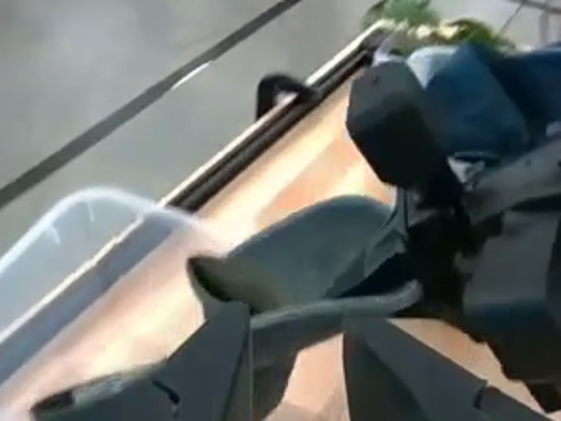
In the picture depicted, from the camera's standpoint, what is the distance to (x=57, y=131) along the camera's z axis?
2.134 metres

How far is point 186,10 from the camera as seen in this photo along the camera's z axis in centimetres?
276.2

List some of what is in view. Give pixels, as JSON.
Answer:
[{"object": "bin", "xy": [46, 289]}]

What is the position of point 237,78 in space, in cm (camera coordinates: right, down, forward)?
(-17.0, -50.8, 238.5)

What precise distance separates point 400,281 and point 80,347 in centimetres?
33.7

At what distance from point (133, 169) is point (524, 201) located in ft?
6.057

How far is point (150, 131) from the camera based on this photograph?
2.143 metres

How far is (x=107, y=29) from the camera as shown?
264.5 centimetres

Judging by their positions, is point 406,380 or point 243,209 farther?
point 243,209

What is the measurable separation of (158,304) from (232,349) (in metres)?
0.492

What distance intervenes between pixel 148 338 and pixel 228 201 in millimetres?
184

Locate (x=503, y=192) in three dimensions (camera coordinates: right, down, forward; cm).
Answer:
(9.3, -0.7, 26.3)

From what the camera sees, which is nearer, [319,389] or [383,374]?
[383,374]

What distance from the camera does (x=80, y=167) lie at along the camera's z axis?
2.004 m

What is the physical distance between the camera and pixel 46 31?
103.34 inches

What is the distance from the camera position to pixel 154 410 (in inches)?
2.66

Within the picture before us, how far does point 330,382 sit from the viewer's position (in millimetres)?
507

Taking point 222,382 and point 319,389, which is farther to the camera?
point 319,389
